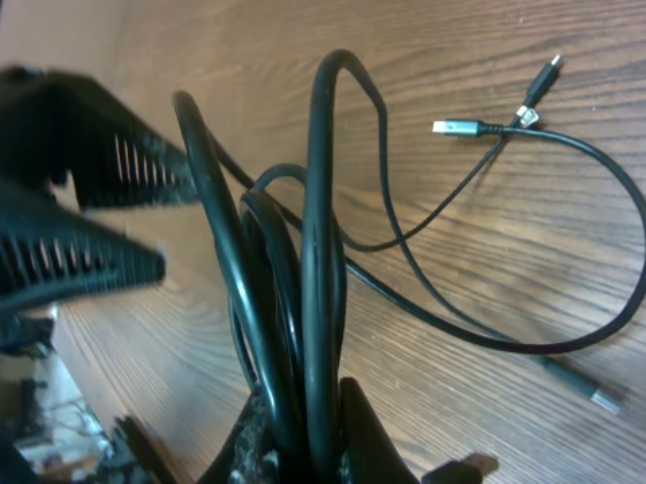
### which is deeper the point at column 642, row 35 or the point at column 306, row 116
point at column 306, row 116

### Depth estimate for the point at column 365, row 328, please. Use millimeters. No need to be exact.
344

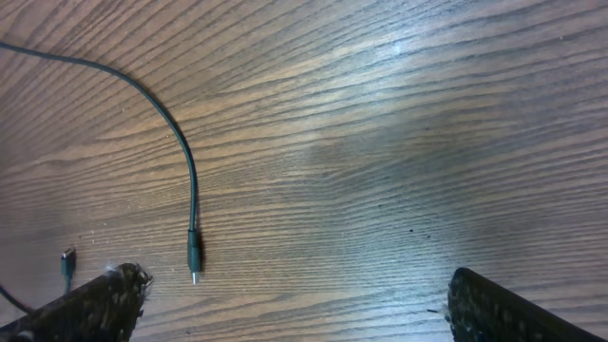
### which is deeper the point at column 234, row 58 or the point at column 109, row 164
point at column 109, row 164

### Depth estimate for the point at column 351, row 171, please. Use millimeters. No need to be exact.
201

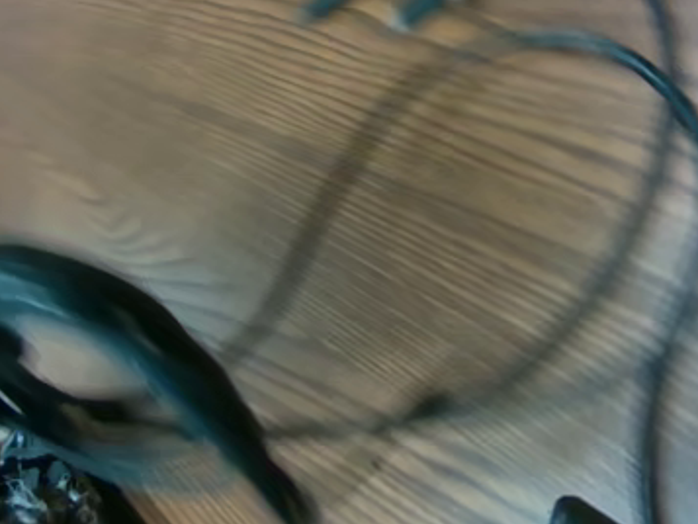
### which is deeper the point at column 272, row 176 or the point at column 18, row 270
point at column 272, row 176

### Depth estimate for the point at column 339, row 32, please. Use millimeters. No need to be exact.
311

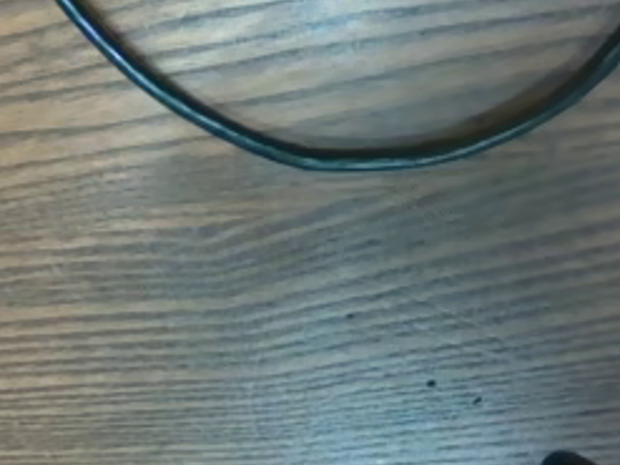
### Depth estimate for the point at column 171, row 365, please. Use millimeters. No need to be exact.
221

